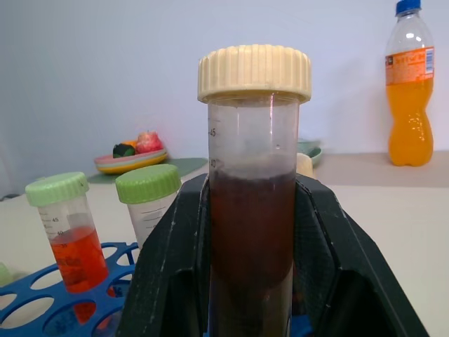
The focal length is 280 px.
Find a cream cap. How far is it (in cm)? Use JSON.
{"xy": [256, 67], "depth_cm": 6.8}
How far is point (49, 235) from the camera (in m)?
0.175
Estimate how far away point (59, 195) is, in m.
0.166
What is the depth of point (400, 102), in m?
0.426
